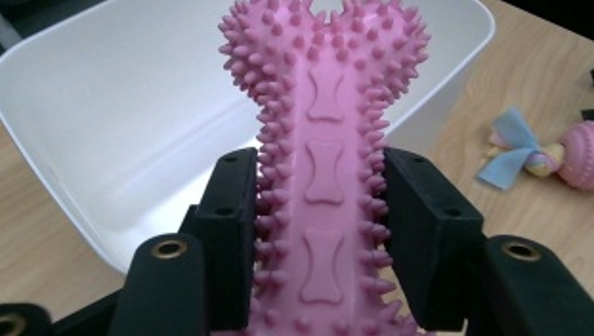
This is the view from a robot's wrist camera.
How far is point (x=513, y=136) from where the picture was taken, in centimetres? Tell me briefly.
The camera sees point (x=513, y=136) at a depth of 36.0 centimetres.

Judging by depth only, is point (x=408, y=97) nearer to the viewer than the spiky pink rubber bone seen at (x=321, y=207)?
No.

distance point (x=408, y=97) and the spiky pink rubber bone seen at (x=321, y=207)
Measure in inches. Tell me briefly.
Between point (x=408, y=97) and the spiky pink rubber bone seen at (x=321, y=207), the distance is 10.9 inches.

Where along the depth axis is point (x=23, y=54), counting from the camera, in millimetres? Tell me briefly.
Looking through the camera, point (x=23, y=54) is about 222 millimetres away.

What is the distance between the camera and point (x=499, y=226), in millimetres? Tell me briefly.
The range from the camera to point (x=499, y=226) is 338 millimetres.

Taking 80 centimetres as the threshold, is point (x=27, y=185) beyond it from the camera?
No.

